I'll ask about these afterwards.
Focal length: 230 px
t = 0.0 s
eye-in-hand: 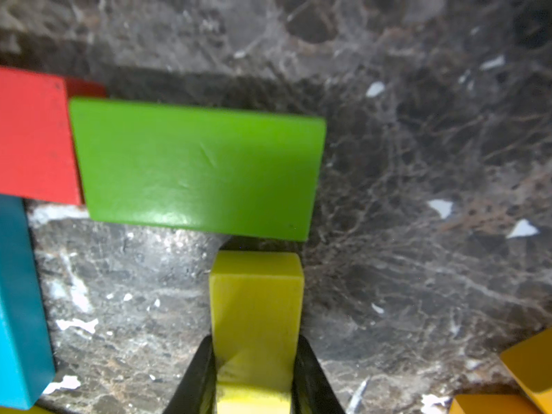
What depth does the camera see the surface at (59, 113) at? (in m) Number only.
0.051
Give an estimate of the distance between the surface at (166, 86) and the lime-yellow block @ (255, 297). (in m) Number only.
0.063
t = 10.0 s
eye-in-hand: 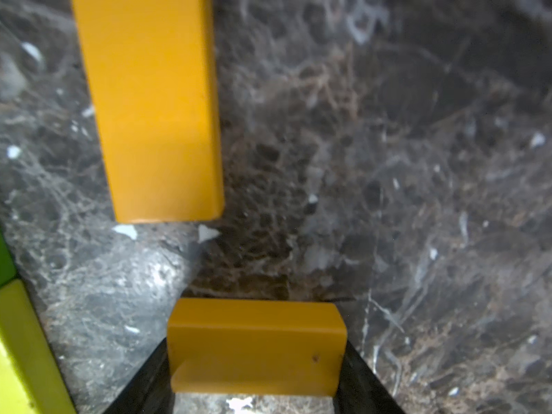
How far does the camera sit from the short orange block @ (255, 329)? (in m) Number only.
0.076
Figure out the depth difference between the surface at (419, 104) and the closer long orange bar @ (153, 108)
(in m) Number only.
0.022
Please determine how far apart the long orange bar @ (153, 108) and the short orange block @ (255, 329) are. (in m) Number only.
0.068
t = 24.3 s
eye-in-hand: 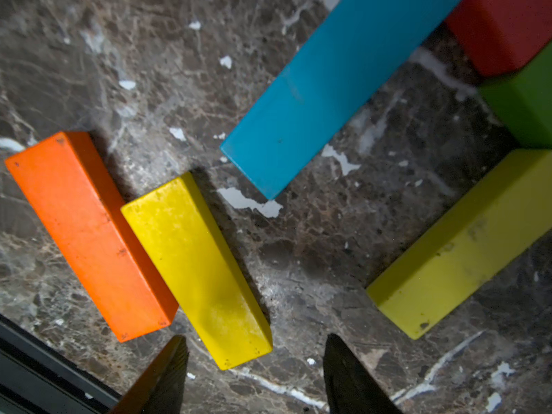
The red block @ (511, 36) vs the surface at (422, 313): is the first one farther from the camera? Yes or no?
no
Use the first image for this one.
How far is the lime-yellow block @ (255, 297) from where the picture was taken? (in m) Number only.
0.071
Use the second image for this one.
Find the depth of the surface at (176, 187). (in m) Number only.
0.060
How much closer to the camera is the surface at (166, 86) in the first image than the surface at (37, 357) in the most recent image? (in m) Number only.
0.052
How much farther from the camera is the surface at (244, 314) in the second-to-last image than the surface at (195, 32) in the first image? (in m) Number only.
0.021
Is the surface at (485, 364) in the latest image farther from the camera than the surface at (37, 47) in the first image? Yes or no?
yes
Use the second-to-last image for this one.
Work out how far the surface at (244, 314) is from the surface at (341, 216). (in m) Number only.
0.047
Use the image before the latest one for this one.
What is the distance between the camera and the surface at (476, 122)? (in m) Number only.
0.080
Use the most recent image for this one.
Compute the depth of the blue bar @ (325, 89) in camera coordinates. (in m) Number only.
0.087
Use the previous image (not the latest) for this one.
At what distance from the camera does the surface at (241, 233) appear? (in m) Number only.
0.081
